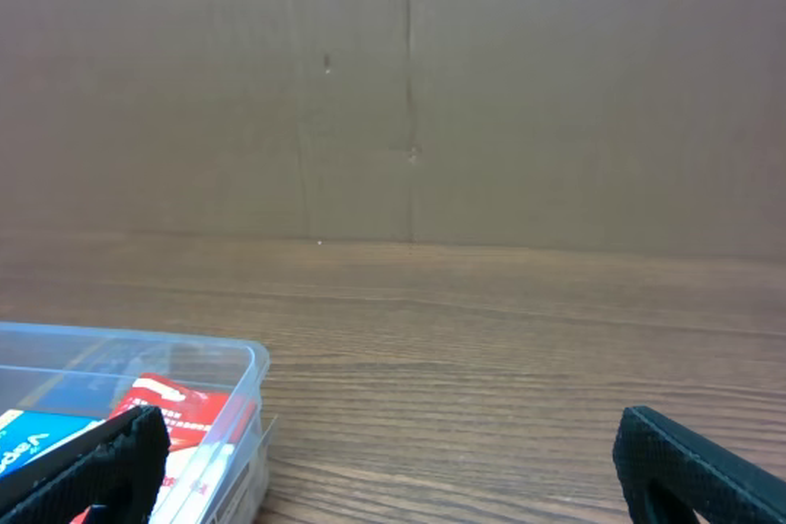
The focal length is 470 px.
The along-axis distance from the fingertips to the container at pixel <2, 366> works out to 0.186 meters.
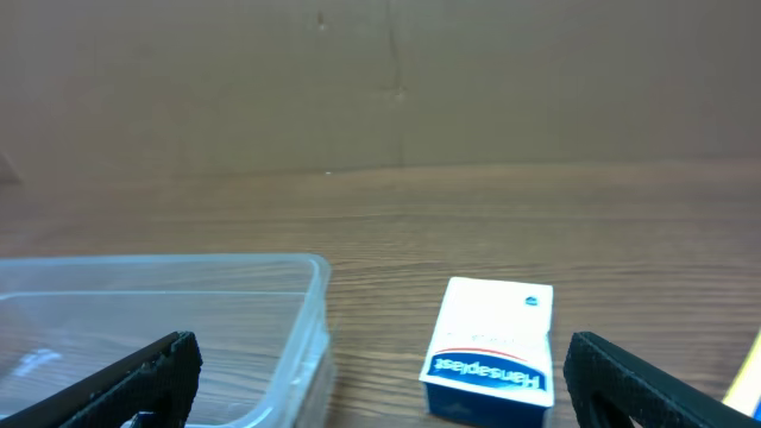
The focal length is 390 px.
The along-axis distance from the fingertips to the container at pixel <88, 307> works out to 0.192 meters.
